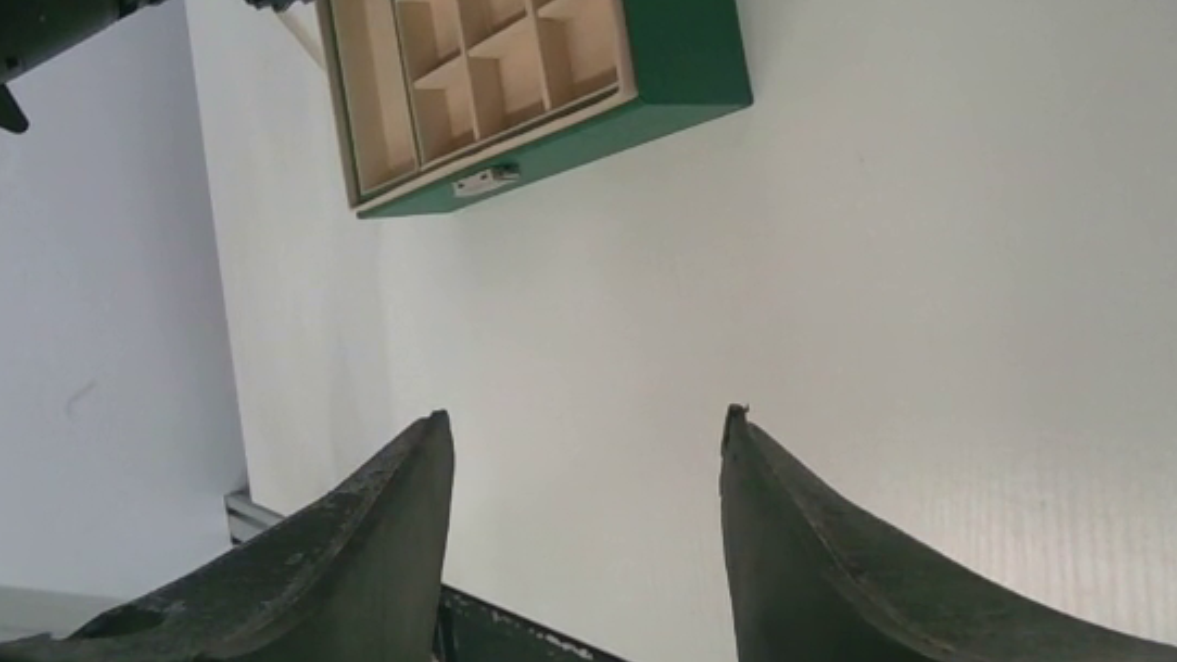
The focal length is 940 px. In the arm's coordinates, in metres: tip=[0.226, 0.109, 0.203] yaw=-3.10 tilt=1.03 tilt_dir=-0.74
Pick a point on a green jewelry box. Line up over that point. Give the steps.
Green jewelry box: at (530, 42)
Going straight down, the gripper lands at: (1101, 277)
Error right in the picture: about -0.211 m
Error up in the picture: about 0.072 m
Picture right, in the arm's axes = (cos(yaw), sin(yaw)) = (cos(-3.10), sin(-3.10)) = (-0.999, -0.042)
Picture up, in the arm's axes = (-sin(yaw), cos(yaw)) = (0.042, -0.999)
Move = error right * picture right + error up * picture up = -0.211 * (-0.999, -0.042) + 0.072 * (0.042, -0.999) = (0.214, -0.063) m
New position = tip + move = (0.226, 0.109) + (0.214, -0.063) = (0.440, 0.046) m
Distance to move = sqrt(0.214^2 + (-0.063)^2) = 0.223 m
Lined up to begin with (within 0.02 m)? 0.223 >= 0.02, so no
